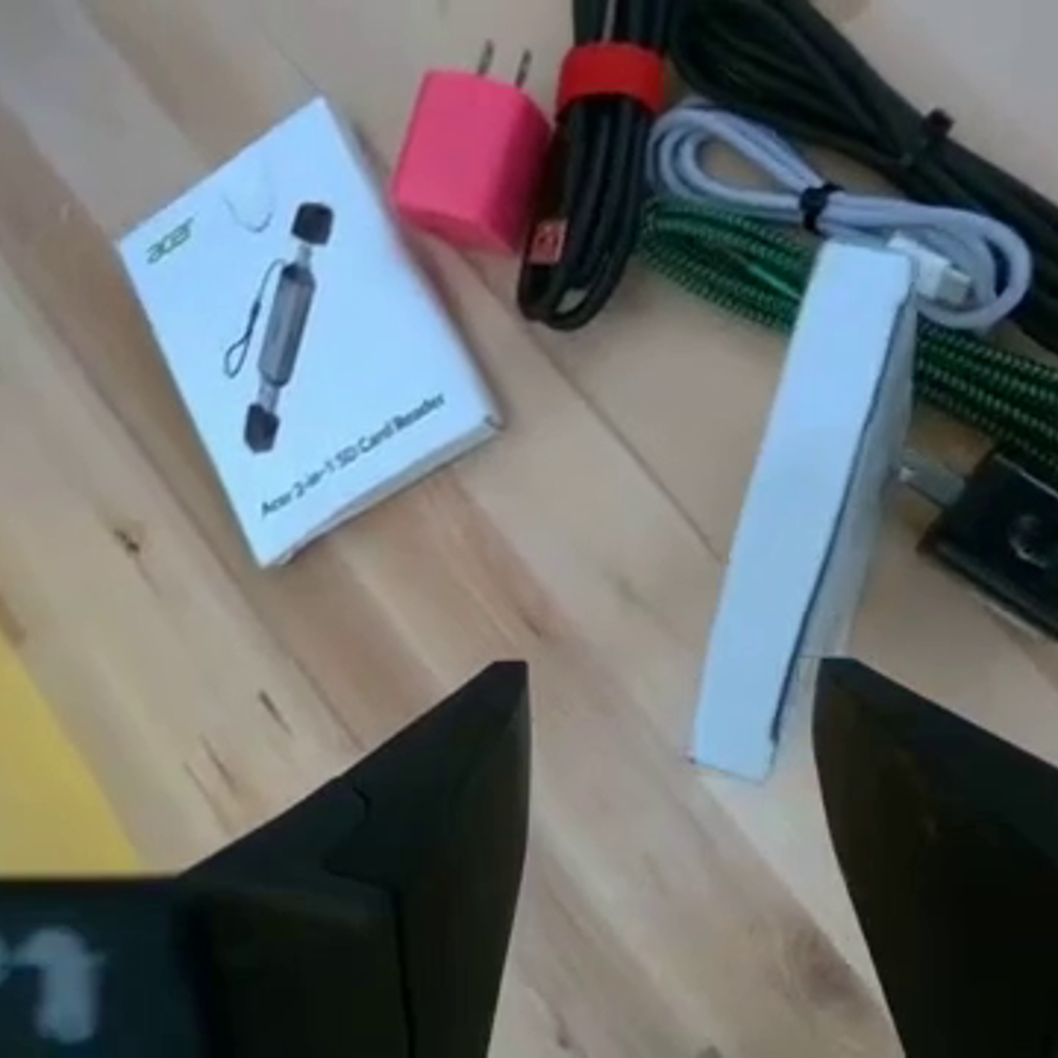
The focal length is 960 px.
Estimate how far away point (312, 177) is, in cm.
28.9
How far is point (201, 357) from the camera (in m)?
0.295
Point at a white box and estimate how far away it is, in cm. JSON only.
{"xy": [809, 501], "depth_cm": 15.0}
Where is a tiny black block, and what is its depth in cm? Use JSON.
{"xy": [1027, 551], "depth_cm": 21.5}
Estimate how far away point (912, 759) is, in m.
0.080
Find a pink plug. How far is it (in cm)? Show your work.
Position in the image: (462, 160)
Opposite edges: (413, 129), (541, 163)
Size in pixels = √((541 - 413)² + (163 - 129)²) = 132 px
Actual size ≈ 3.6 cm
Depth = focal length · actual size / size in pixels = 960 · 3.6 / 132 = 26.2 cm
